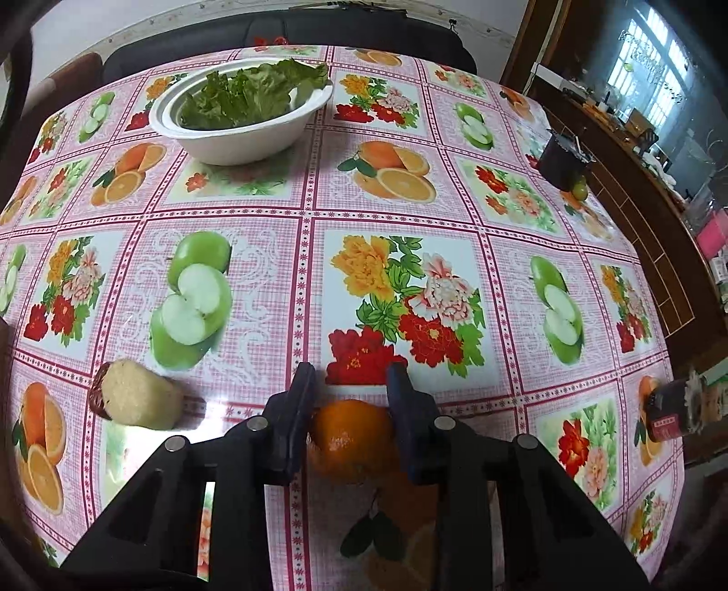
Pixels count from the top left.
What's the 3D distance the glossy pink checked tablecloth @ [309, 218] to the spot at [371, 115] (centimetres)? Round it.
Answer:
17 centimetres
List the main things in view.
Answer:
Gripper, orange fruit, pale stubby object, white bowl, leafy greens, patterned tablecloth
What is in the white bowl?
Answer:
Leafy greens
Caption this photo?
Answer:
A gripper closes around an item on a table with a fruit and flower patterned cloth.
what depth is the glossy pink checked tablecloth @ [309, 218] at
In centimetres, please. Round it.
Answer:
17 centimetres
